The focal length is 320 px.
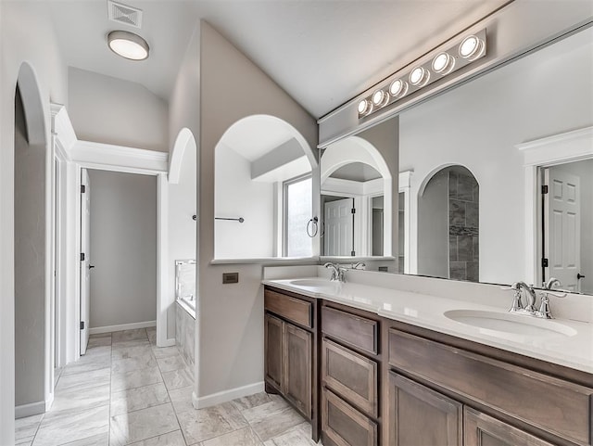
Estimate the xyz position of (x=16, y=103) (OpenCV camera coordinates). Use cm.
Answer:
(-193, -82, 223)

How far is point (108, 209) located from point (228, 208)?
1568 mm

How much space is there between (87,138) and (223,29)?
6.59ft

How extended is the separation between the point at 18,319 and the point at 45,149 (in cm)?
120

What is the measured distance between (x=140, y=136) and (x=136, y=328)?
2531 millimetres

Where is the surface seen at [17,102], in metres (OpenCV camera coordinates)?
(-1.93, -0.83, 2.23)

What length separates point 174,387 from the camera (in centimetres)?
268

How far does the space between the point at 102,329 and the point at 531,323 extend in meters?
4.61

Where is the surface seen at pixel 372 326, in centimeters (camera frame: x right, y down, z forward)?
(36, 49, 154)

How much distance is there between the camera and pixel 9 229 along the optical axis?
56.5 inches

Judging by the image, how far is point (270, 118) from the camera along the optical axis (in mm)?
2695

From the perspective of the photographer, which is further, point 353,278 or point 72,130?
point 72,130

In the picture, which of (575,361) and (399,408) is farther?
(399,408)

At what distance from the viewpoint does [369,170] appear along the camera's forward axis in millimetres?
2422

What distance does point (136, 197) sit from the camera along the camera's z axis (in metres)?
4.47

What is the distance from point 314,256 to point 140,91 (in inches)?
110

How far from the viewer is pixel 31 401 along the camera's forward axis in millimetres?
2264

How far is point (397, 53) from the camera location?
1964 millimetres

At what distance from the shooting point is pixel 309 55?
2.27 meters

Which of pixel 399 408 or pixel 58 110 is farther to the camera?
pixel 58 110

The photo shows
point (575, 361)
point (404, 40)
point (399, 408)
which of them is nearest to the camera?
point (575, 361)

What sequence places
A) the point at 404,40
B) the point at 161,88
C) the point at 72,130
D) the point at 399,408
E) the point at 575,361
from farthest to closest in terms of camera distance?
the point at 161,88, the point at 72,130, the point at 404,40, the point at 399,408, the point at 575,361

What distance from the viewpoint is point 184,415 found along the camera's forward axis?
7.36 ft
